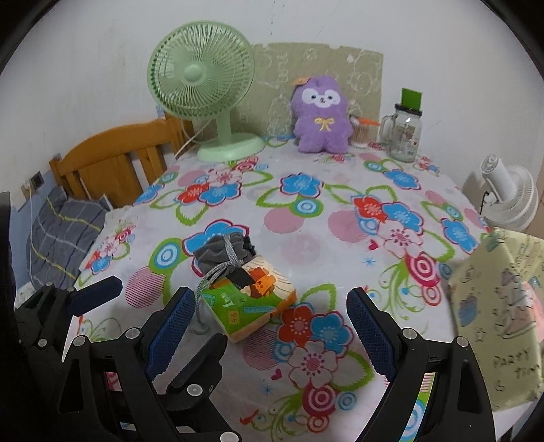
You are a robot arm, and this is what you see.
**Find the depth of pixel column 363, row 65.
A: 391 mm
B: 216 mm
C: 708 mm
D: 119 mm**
A

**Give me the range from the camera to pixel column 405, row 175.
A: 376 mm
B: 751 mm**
A

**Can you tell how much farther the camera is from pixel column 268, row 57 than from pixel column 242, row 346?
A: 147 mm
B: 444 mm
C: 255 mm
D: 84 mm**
C

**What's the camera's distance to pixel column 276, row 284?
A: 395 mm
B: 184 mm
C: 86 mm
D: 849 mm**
B

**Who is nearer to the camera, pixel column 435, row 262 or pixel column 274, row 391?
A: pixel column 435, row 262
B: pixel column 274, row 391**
B

